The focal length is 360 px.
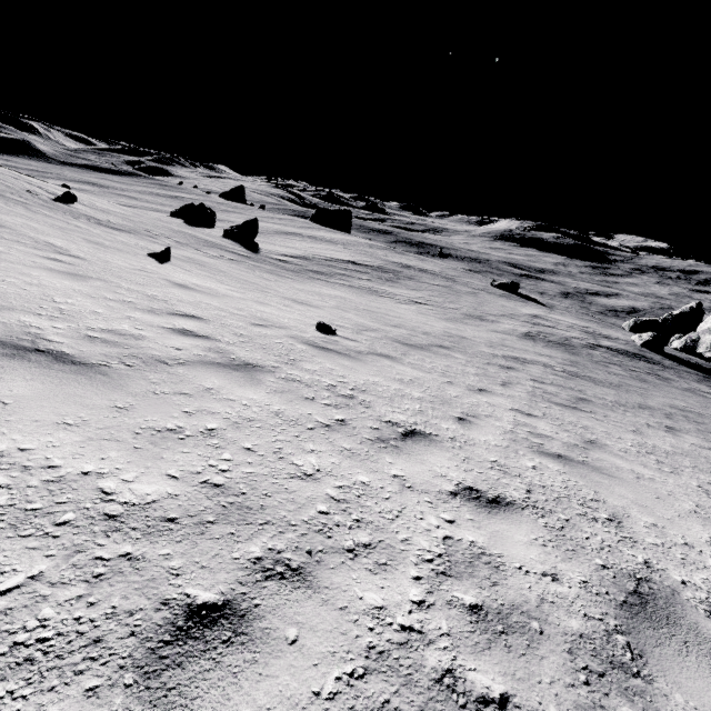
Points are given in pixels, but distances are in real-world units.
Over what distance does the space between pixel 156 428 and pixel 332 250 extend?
38.4 meters

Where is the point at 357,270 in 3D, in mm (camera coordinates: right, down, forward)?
(134, -6851, 28656)

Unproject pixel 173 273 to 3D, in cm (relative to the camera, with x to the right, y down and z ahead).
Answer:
(-505, -227, 988)

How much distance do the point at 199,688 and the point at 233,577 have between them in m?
0.43

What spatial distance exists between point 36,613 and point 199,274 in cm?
1138

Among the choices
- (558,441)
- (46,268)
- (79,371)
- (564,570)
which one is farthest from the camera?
(46,268)

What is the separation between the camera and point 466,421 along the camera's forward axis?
5.00 metres

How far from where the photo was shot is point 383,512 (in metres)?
2.41

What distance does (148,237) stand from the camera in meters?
16.4

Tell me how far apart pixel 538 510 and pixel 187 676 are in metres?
2.94

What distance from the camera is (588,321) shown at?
108 feet

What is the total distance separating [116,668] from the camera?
1.12 m

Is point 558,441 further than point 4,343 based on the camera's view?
Yes

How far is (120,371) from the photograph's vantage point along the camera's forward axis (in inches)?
123

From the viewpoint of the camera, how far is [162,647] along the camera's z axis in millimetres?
1222

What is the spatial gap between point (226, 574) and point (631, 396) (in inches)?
563

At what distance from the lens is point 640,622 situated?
2166mm

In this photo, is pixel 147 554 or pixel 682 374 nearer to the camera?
pixel 147 554

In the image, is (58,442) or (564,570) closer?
(58,442)

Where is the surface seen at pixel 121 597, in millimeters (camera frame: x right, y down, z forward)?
(-876, 905, 1332)

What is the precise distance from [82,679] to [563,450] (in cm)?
560

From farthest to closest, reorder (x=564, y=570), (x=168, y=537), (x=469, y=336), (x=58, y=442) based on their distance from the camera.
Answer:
(x=469, y=336) → (x=564, y=570) → (x=58, y=442) → (x=168, y=537)

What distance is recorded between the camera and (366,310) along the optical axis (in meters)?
14.8
